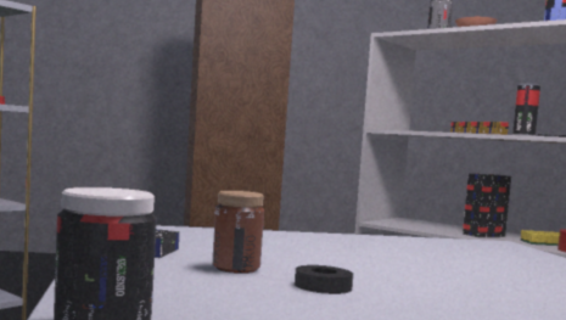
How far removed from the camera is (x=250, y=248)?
764 mm

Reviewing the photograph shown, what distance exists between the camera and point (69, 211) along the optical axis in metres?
0.48

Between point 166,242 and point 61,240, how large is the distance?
0.37 meters

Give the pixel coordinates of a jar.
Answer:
(105, 264)

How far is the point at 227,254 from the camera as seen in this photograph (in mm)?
761

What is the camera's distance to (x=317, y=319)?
0.59 metres

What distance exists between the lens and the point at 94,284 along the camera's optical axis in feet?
1.53

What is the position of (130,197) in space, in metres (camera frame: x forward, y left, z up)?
(0.478, 0.118, -0.029)

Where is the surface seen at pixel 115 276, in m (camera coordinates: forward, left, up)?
(0.470, 0.129, -0.090)

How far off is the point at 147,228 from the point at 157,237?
0.34m

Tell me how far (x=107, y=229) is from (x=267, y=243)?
0.56 meters

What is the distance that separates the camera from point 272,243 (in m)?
1.01

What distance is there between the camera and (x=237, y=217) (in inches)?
29.82

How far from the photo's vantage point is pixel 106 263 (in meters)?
0.47

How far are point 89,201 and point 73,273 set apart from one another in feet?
0.19
